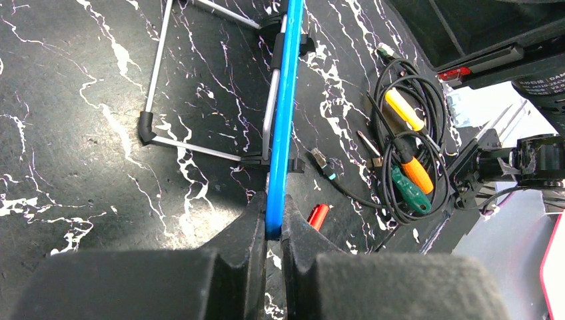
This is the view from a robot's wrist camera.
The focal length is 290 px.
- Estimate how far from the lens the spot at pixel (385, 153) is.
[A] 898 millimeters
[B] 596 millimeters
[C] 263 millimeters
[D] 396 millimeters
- D
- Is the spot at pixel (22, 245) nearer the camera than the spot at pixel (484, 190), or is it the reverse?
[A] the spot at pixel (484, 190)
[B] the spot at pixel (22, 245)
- B
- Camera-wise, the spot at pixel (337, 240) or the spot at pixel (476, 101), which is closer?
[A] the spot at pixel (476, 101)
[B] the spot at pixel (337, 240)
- B
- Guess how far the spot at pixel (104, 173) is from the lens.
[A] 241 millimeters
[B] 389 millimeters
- A
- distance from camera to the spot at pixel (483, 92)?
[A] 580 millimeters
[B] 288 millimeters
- A
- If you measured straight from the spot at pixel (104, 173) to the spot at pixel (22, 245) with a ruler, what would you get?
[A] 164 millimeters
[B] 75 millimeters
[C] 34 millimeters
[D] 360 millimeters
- B
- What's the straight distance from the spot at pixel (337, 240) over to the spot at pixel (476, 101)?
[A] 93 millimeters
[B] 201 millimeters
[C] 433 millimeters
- C
